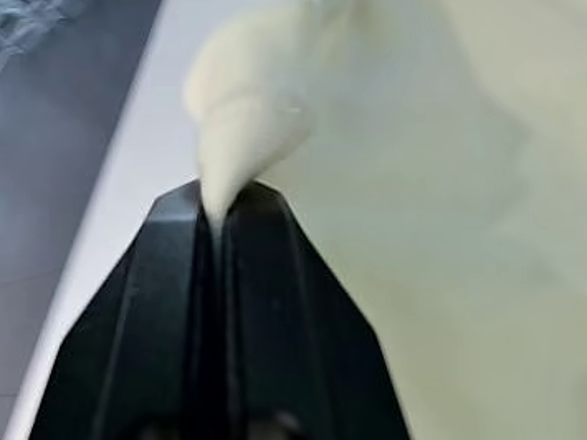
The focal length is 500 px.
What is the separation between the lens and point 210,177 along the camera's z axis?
81 mm

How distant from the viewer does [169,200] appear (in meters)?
0.076

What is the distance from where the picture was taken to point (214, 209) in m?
0.077

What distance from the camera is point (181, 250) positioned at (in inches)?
2.65
